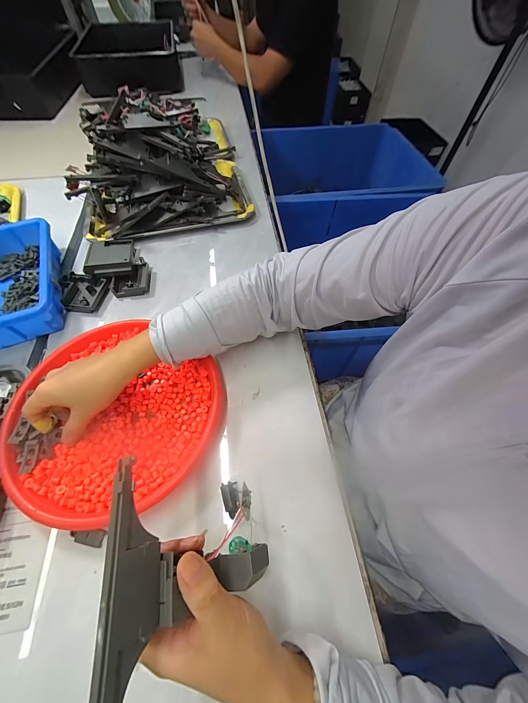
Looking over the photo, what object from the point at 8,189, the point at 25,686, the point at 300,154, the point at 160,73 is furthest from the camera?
the point at 300,154

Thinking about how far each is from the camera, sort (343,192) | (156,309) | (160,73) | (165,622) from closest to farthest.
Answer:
(165,622)
(156,309)
(343,192)
(160,73)

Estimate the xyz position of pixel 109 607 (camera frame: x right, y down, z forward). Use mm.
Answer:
(-79, 131, 130)

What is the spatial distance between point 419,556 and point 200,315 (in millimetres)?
325

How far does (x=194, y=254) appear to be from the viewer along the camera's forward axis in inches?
20.03

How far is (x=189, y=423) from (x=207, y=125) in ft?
2.892

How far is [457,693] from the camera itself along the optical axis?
0.234 m

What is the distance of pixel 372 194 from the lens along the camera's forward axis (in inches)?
30.14

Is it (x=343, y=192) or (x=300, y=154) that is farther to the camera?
(x=300, y=154)

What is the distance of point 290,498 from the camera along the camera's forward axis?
29.7 centimetres

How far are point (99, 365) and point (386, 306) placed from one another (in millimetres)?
302

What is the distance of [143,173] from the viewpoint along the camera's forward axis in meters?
0.492

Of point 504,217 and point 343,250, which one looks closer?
point 504,217

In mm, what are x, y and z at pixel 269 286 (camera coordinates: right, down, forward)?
(7, -80, 313)

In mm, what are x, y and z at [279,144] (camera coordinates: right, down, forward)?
(66, -910, 1121)

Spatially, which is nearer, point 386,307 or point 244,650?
point 244,650

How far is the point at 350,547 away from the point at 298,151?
145.0cm

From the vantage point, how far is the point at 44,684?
0.733ft

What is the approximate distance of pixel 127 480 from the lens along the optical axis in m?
0.159

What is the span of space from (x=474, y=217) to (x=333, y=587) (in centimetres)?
34.5

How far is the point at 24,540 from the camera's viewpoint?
0.274 metres

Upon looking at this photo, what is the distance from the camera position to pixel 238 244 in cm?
52.7

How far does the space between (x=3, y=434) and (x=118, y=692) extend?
0.300m
